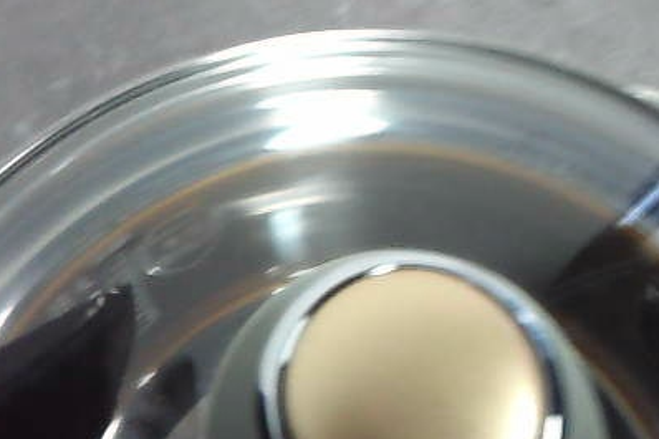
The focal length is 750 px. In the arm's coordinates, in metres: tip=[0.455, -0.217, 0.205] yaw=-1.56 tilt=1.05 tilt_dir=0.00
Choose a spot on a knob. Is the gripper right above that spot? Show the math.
Knob: pixel (421, 396)
Where the gripper would land: (389, 306)
Error right in the picture ≈ 0.004 m
Error up in the picture ≈ -0.021 m
Picture right, in the arm's axes = (cos(yaw), sin(yaw)) = (cos(-1.56), sin(-1.56)) = (0.011, -1.000)
Picture up, in the arm's axes = (-sin(yaw), cos(yaw)) = (1.000, 0.011)
Move = error right × picture right + error up × picture up = 0.004 × (0.011, -1.000) + (-0.021) × (1.000, 0.011) = (-0.021, -0.004) m
Goal = tip + move = (0.455, -0.217) + (-0.021, -0.004) = (0.434, -0.221) m
Distance to move = √((-0.021)² + (-0.004)²) = 0.021 m
Lined up (within 0.02 m)? 0.021 ≥ 0.02, so no
